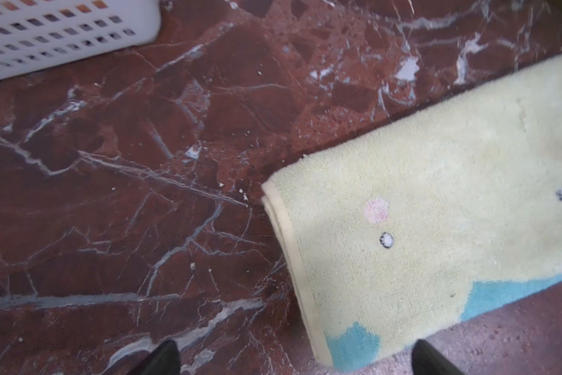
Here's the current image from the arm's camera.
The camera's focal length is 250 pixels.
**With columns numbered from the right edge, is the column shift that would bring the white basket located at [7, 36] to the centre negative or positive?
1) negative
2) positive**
1

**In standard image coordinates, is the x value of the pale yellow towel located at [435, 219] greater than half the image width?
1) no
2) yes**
2

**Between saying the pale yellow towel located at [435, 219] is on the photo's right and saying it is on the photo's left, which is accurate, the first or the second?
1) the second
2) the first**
2

